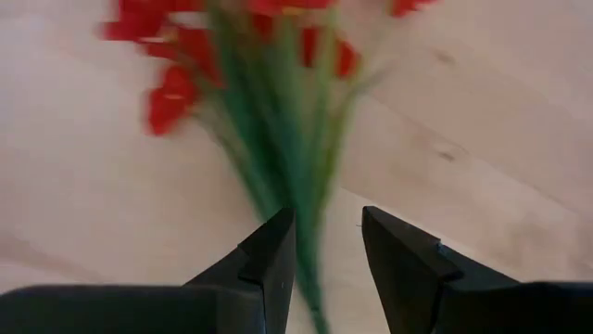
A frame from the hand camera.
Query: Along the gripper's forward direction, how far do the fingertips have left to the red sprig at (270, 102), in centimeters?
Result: Roughly 5.6 centimeters.
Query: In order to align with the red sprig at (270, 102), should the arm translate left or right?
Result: Left.
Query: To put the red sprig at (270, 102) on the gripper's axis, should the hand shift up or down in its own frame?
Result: Up.
